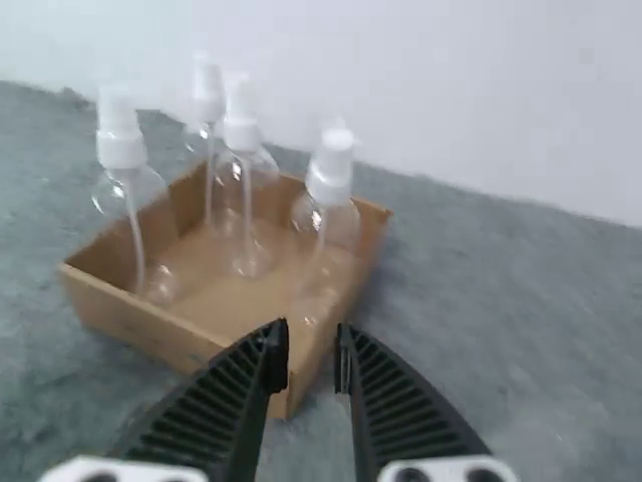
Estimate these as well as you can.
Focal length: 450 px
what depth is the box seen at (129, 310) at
Estimated at 0.265 m.
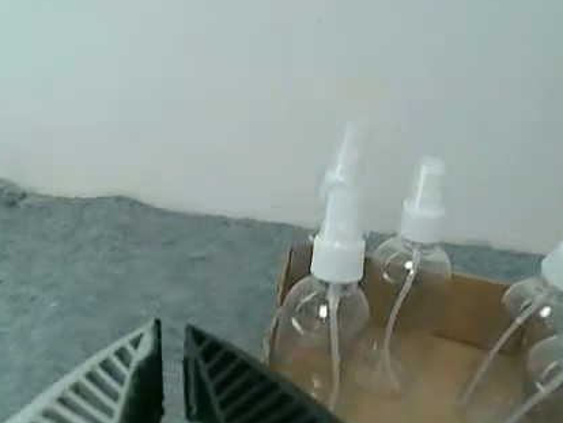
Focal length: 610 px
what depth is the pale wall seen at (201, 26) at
Estimated at 0.483 m.
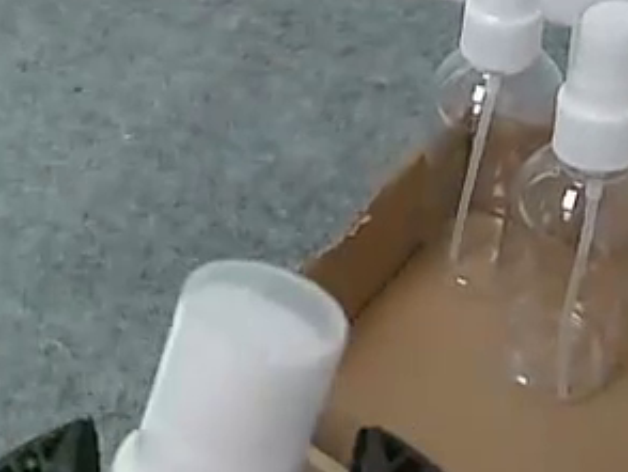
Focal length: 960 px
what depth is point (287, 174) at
Estimated at 0.433 m.
